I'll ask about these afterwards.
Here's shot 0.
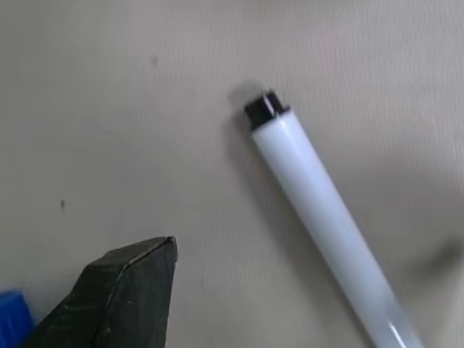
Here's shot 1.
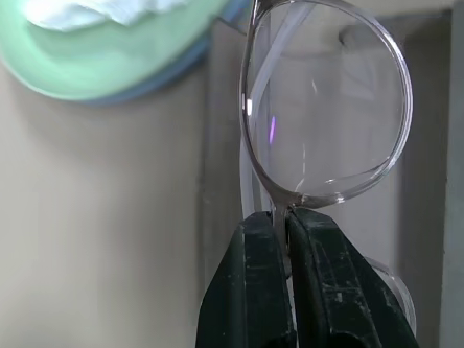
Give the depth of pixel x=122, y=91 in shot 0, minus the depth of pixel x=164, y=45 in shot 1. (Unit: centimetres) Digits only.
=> -8.9
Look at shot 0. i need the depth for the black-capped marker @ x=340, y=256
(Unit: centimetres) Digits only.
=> 11.2
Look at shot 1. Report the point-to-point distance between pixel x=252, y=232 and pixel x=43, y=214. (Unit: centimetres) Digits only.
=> 22.0
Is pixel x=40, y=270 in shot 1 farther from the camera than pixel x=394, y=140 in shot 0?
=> yes
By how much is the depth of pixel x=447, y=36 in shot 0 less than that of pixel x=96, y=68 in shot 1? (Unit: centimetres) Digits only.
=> 11.8
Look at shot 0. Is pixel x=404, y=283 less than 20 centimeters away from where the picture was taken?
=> yes
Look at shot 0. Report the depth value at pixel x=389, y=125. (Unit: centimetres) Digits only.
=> 11.0
